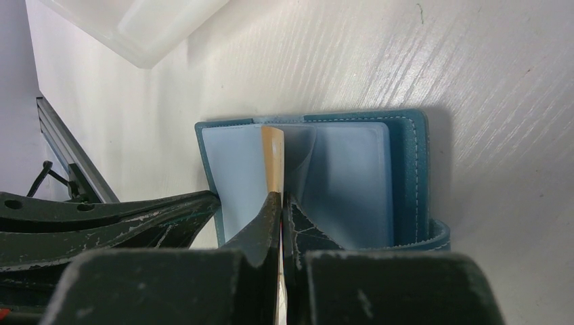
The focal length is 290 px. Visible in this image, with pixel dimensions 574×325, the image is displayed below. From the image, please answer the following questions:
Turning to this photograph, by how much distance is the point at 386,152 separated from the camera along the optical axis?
0.118 meters

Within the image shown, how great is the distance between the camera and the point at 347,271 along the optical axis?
32 millimetres

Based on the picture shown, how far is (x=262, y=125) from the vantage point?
164 mm

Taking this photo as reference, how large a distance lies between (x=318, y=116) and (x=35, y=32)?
577 mm

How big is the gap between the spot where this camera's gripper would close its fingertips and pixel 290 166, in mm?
16

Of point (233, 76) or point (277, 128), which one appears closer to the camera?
point (277, 128)

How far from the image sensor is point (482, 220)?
0.107m

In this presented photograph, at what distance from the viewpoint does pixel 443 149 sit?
4.37 inches

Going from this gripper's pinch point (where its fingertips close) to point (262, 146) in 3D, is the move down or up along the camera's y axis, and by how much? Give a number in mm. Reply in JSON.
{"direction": "up", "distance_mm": 26}

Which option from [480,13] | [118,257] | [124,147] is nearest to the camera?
[118,257]

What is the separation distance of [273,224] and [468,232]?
0.075m

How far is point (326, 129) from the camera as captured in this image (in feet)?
0.447

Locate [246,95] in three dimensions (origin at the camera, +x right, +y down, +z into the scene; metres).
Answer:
(-0.024, -0.041, 0.177)

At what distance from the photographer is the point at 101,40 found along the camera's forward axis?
17.4cm

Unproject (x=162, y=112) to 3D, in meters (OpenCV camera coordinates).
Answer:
(-0.106, -0.044, 0.251)

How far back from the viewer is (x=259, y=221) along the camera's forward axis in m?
0.101

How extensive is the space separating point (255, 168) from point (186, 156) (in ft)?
0.288

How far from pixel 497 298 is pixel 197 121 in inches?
7.85

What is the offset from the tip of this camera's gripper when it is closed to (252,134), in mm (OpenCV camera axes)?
(-18, -34, 24)

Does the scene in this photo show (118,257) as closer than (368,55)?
Yes

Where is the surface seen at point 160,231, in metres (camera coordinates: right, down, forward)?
(-0.080, 0.044, 0.186)

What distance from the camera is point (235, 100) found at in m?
0.185

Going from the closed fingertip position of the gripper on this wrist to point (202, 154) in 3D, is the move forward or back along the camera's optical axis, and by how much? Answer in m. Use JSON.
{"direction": "forward", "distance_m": 0.061}

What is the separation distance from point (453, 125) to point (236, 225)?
0.502ft

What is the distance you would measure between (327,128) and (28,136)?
73.1cm

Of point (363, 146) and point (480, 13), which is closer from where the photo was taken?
point (480, 13)

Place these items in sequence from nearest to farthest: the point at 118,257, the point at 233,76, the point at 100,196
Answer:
the point at 118,257, the point at 233,76, the point at 100,196
